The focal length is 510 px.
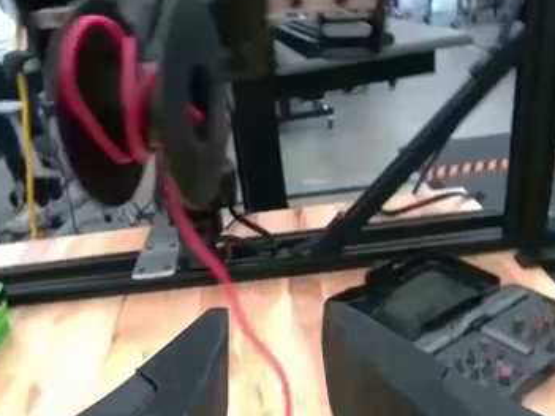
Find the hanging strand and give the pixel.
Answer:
(279,375)

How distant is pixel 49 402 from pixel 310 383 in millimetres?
235

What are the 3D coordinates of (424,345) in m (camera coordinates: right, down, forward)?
(0.122, 0.115, 0.433)

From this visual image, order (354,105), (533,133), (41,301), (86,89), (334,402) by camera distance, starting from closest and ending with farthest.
(334,402) → (86,89) → (533,133) → (41,301) → (354,105)

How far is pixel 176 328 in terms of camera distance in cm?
52.0

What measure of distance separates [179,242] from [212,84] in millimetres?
493

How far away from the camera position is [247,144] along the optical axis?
38.85 inches

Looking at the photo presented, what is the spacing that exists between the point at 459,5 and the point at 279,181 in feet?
15.539

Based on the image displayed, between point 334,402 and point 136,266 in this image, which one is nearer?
point 334,402

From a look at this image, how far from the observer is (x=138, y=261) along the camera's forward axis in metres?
0.612

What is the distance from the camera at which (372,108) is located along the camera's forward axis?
393.4 centimetres

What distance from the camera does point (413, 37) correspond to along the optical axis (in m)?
0.976

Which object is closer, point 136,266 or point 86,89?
point 86,89

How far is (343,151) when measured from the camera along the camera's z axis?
10.317ft

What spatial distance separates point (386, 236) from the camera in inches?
24.63

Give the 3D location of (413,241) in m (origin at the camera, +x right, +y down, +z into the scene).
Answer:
(0.155, 0.039, 0.604)

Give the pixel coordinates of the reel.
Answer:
(157,94)

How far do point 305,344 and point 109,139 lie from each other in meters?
0.370

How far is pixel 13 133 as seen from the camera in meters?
2.122
